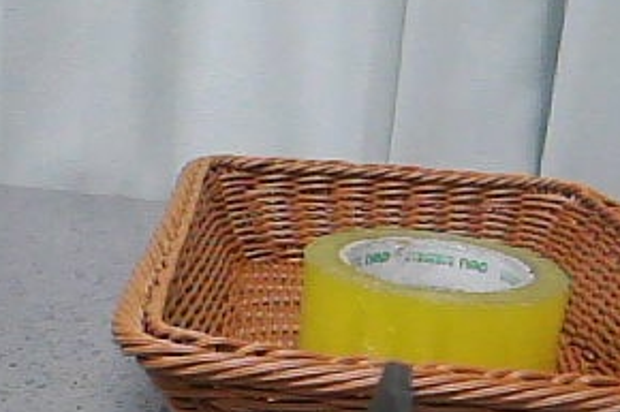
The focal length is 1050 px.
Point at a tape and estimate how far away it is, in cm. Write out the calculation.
Pixel: (390, 293)
Endpoints: (303, 285), (563, 311)
Size in the image = √((563 − 303)² + (311 − 285)²) = 261 px
Real size ≈ 10.3 cm
Distance = focal length × real size ÷ size in the image = 1050 × 10.3 ÷ 261 = 41.4 cm
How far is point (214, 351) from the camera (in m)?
0.304
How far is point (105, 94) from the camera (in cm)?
76.5
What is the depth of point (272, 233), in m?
0.615
